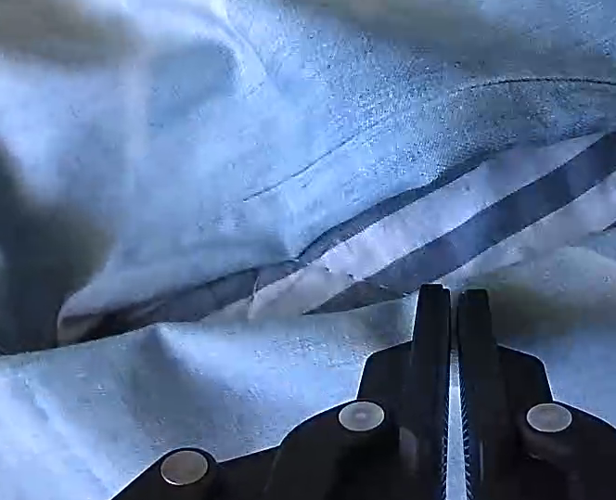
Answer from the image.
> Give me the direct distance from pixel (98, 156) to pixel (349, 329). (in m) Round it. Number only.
0.11
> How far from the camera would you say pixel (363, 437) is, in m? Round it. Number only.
0.08
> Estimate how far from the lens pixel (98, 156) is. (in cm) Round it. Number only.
19
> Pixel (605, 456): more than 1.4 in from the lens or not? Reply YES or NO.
YES
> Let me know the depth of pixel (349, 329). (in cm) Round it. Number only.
14
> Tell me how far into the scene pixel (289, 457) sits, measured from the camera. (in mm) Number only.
79
